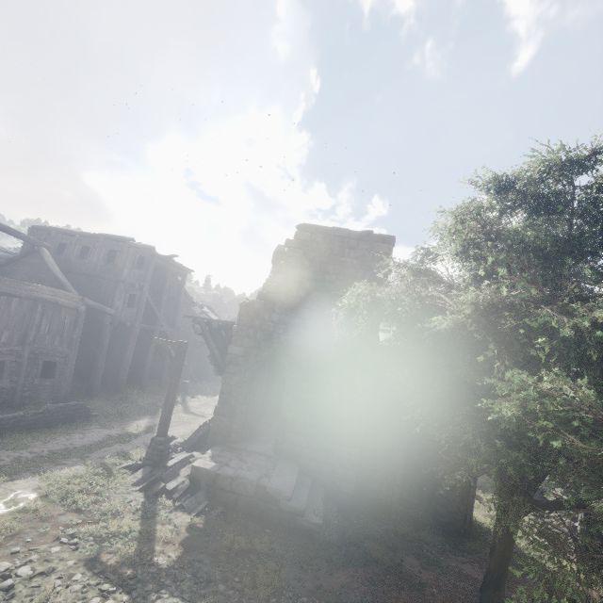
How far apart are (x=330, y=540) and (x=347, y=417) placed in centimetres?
394

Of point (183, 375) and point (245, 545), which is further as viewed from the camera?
point (183, 375)

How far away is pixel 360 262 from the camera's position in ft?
41.8

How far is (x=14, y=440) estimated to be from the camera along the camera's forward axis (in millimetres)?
10648

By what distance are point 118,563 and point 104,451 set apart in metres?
6.21

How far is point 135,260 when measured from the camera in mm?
21312

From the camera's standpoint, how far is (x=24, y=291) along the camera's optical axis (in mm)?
14500

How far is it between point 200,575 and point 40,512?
173 inches

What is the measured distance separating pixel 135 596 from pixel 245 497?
4.28 m

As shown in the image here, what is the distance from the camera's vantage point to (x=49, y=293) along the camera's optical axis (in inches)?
615

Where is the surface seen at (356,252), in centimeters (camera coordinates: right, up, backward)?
(234, 206, -1280)

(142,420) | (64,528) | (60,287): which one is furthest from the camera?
(60,287)

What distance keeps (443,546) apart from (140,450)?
1194 centimetres

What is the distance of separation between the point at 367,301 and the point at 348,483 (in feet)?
27.3

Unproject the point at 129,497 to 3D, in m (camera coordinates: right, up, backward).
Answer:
(-5.17, -5.88, -9.06)

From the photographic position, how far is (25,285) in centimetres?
1453

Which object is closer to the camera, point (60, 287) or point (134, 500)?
point (134, 500)

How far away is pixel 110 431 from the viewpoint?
13750 mm

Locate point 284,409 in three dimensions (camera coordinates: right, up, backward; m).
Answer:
(-0.71, -4.38, -12.24)

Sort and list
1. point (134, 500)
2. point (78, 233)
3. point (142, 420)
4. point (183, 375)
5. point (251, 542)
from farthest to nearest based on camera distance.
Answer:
point (183, 375) > point (78, 233) > point (142, 420) > point (134, 500) > point (251, 542)

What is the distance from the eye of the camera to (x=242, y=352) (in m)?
12.7

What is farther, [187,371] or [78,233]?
[187,371]

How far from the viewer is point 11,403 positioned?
1446 cm
